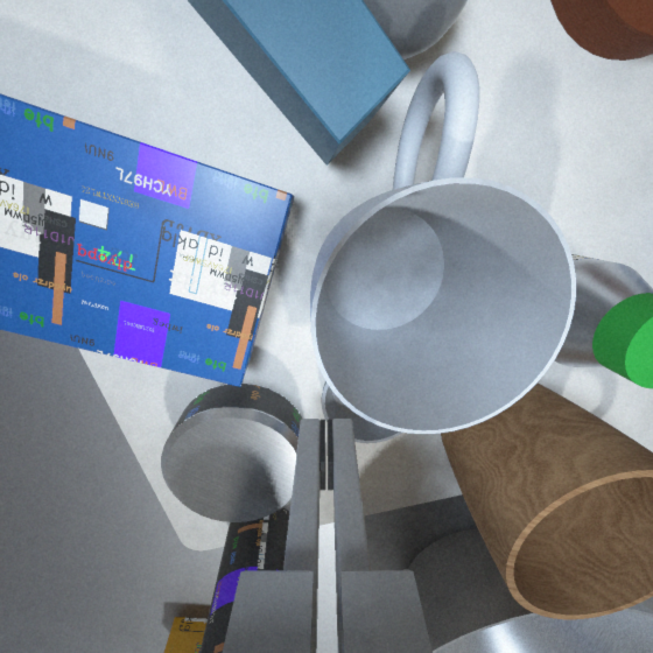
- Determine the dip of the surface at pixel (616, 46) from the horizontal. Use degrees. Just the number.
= 90
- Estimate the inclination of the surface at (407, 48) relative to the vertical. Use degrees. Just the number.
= 8
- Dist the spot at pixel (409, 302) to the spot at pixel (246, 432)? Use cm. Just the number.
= 11.9
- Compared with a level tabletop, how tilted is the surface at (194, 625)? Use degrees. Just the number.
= 90
